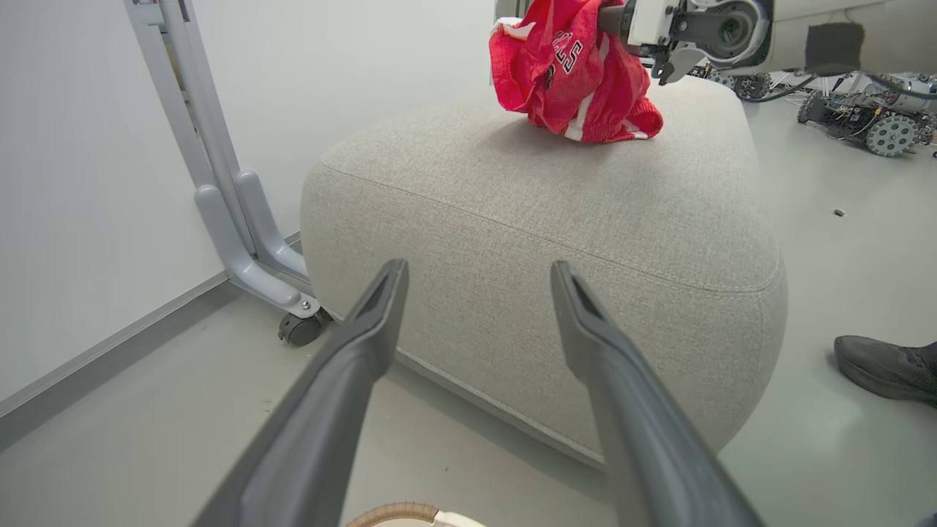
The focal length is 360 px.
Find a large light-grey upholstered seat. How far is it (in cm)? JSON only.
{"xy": [549, 241], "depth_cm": 31.6}
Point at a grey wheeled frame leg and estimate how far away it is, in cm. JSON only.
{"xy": [233, 245], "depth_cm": 61.6}
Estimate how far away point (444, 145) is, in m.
0.416
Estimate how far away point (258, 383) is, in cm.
53.5
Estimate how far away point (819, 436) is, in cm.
51.3
